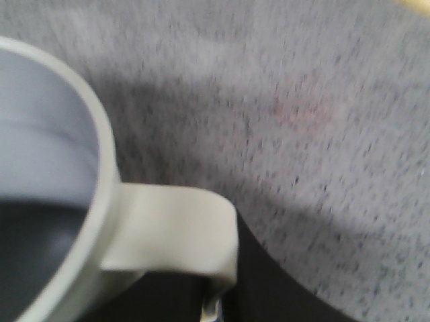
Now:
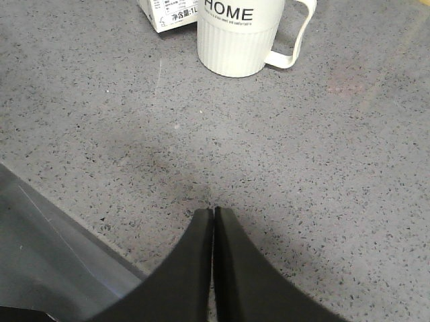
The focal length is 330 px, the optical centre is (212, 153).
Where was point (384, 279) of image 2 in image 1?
out of view
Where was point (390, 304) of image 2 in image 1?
out of view
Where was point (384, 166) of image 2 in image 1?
out of view
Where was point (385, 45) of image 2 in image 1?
[372, 151]
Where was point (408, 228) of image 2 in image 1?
out of view
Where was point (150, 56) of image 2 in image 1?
out of view
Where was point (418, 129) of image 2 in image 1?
out of view
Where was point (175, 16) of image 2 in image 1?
out of view
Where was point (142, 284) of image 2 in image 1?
on the gripper
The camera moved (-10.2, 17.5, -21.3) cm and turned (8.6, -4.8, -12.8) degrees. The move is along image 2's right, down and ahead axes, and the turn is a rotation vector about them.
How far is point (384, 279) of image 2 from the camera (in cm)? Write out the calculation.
Same point in image 1: out of view, so can't triangulate
Depth ≈ 23.0 cm
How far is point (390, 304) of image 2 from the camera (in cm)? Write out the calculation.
Same point in image 1: out of view, so can't triangulate
Depth ≈ 22.1 cm
